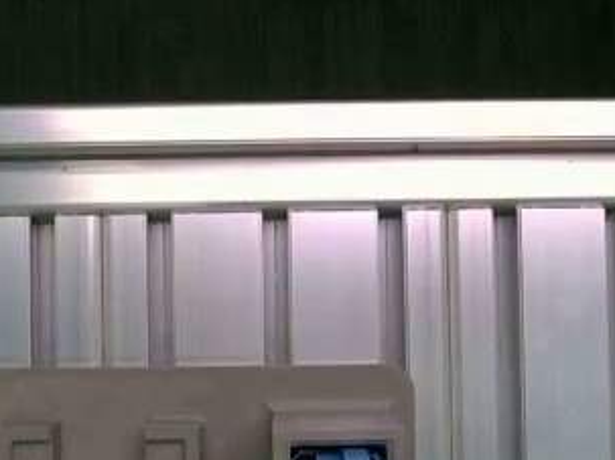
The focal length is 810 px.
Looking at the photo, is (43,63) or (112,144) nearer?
(112,144)

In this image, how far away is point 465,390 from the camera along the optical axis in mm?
275

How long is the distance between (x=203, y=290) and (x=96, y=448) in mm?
62

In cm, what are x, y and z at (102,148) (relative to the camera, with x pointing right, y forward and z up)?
(-7.0, 27.4, 2.7)

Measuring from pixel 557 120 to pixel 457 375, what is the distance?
9.5cm

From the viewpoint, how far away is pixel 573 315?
10.96 inches

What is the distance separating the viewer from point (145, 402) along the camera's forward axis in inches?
10.20

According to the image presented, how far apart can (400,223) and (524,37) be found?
2.981ft

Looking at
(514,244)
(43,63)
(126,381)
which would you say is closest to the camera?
(126,381)

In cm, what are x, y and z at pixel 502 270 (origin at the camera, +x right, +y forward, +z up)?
(6.8, 27.9, -1.4)

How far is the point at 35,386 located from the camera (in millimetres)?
259

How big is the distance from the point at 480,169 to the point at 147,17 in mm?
886

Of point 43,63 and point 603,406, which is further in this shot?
point 43,63

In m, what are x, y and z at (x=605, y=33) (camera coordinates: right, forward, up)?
(0.411, 1.117, 0.271)

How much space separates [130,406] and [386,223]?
106 millimetres

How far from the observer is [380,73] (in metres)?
1.093

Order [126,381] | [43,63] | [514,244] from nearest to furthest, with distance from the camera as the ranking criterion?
1. [126,381]
2. [514,244]
3. [43,63]

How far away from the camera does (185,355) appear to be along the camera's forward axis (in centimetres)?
27.1

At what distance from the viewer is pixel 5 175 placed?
10.73 inches

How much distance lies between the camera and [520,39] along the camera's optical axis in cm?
110.8

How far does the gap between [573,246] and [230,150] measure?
12.4cm

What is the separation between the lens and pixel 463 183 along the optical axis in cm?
27.9

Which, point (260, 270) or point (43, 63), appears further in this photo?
point (43, 63)
